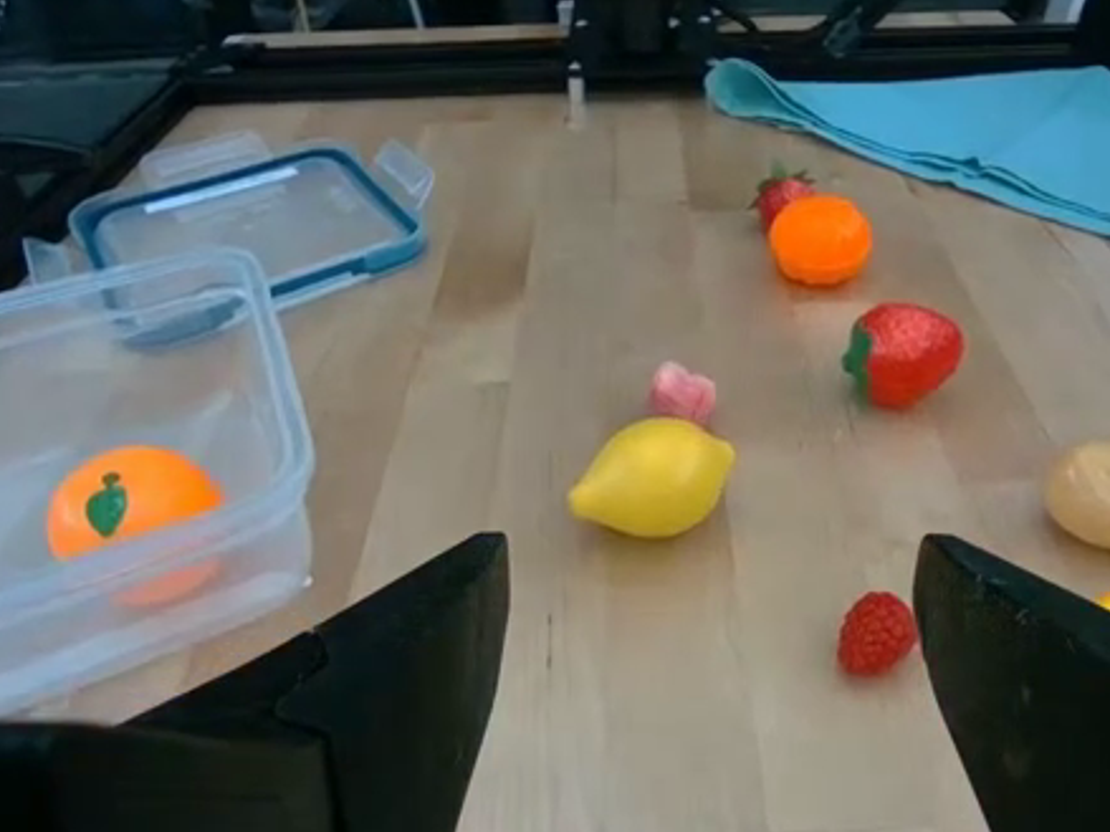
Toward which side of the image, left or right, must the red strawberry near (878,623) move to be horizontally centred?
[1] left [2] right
[1]
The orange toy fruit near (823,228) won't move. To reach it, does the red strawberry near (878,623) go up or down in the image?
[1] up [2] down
[1]
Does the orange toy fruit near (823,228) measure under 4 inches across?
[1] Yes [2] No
[1]
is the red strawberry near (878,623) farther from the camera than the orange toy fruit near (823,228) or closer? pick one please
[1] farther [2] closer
[2]
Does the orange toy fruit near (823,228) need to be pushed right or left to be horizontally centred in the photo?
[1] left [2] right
[1]
